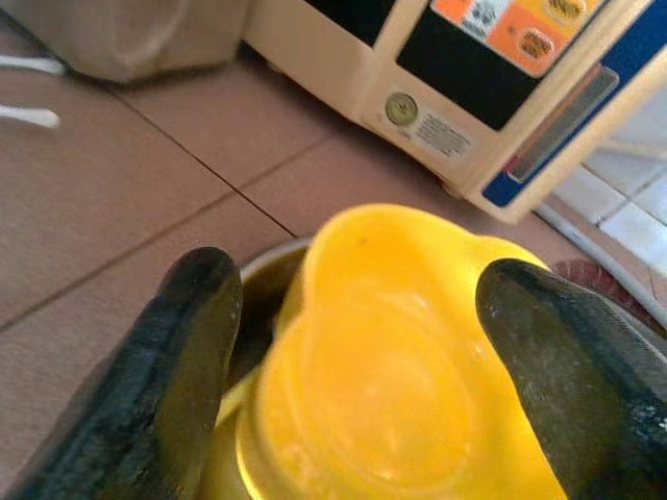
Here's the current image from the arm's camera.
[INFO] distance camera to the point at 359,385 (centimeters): 15.2
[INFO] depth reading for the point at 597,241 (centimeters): 37.3
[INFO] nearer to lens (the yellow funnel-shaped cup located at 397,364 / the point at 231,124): yellow funnel-shaped cup located at 397,364
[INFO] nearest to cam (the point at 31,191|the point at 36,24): point at 31,191
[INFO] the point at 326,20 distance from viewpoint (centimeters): 23.8
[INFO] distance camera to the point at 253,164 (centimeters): 22.8
